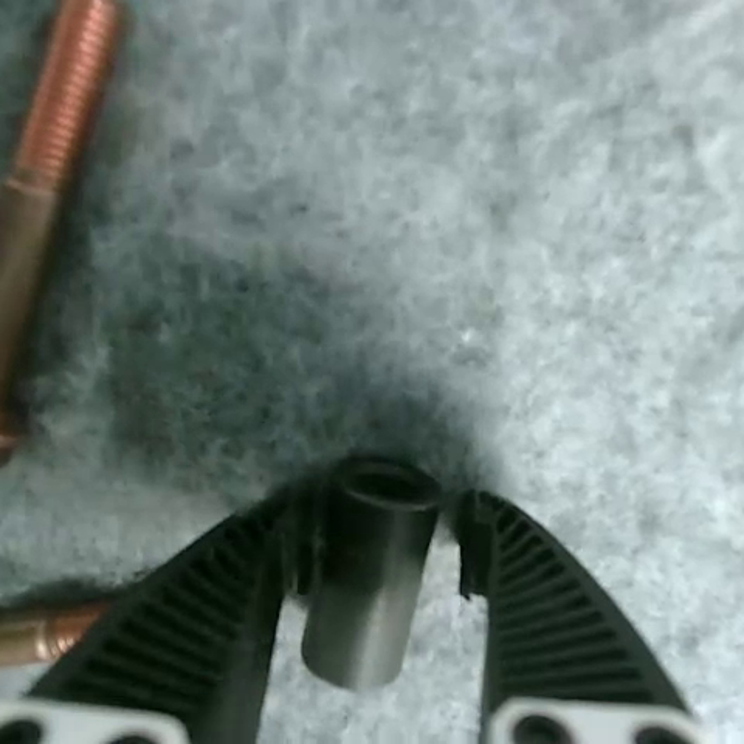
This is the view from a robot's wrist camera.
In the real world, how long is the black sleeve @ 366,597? ~0.036 meters
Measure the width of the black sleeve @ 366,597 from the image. ~0.016 meters
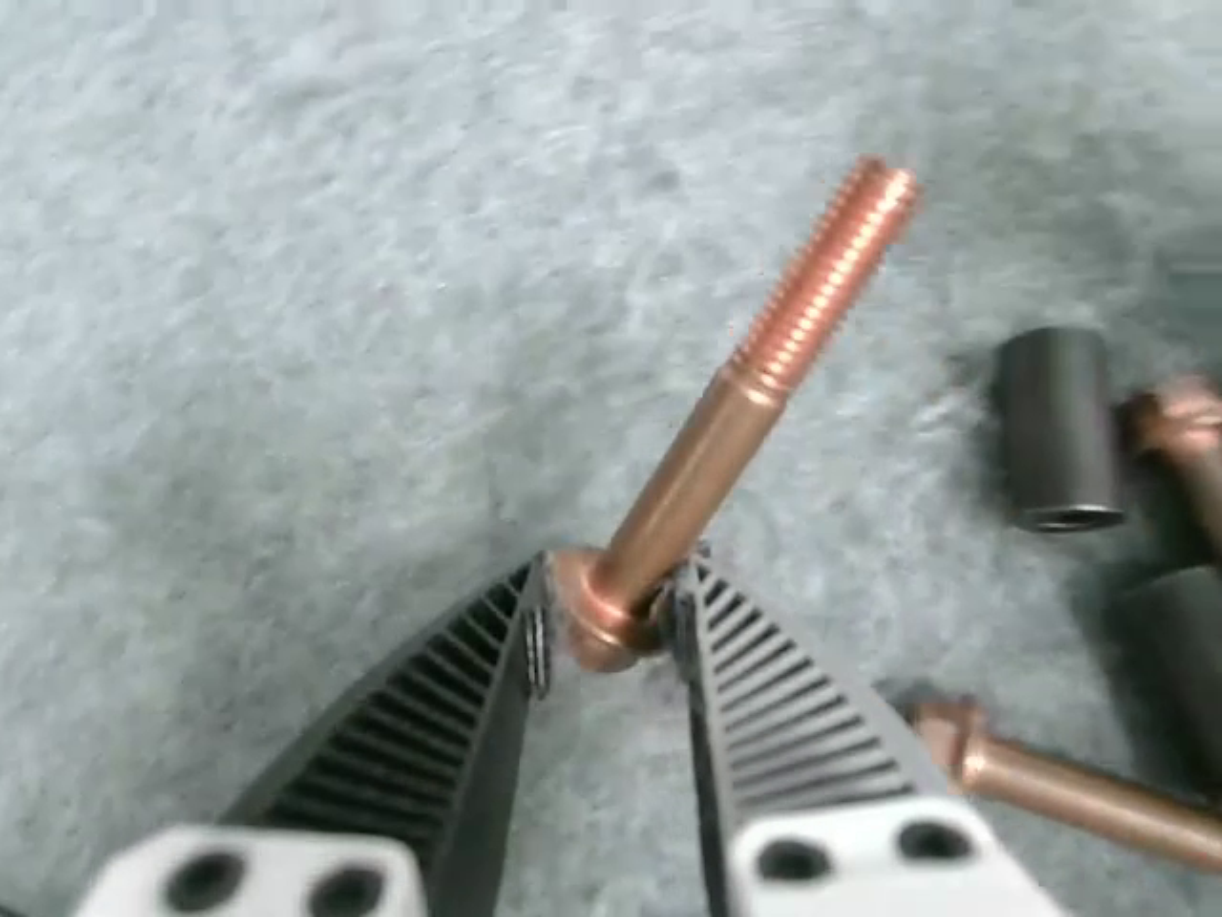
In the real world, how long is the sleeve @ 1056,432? ~0.036 meters
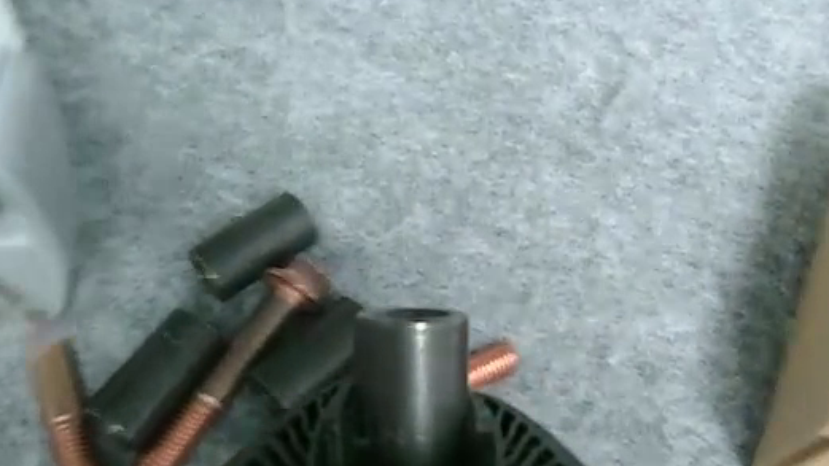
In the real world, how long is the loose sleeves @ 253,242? ~0.034 meters
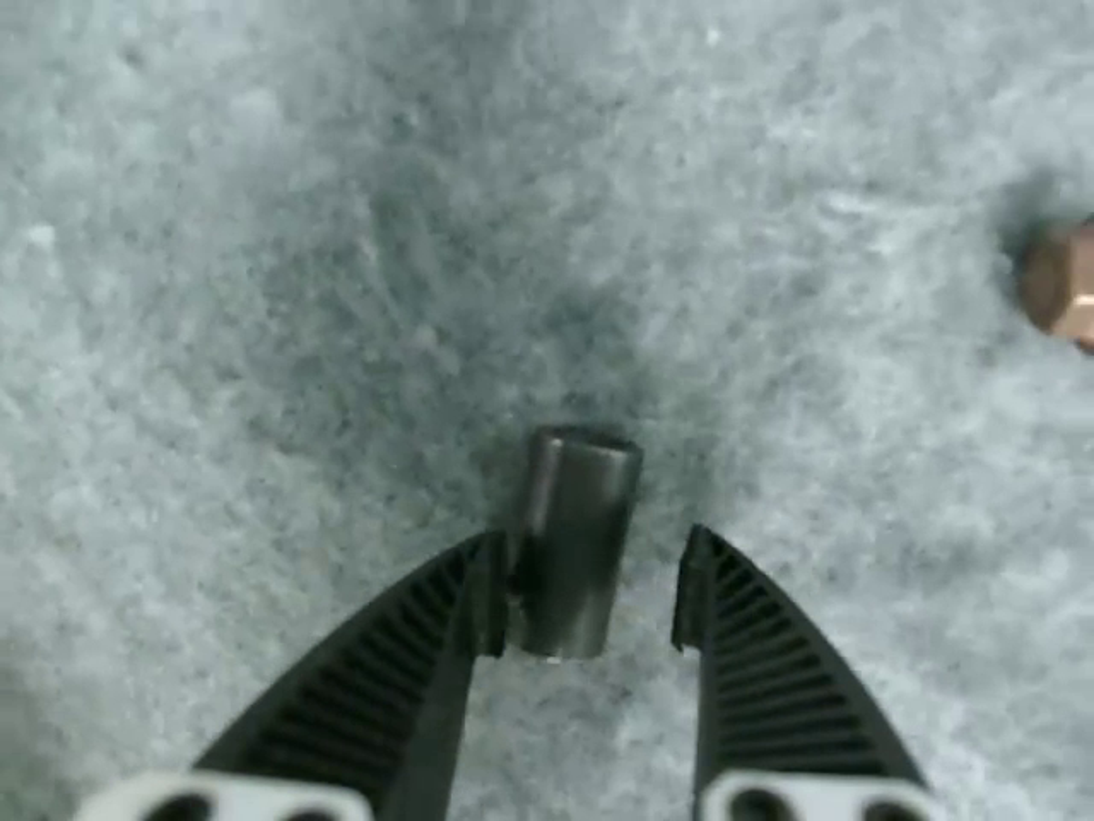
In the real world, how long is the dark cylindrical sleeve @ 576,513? ~0.036 meters
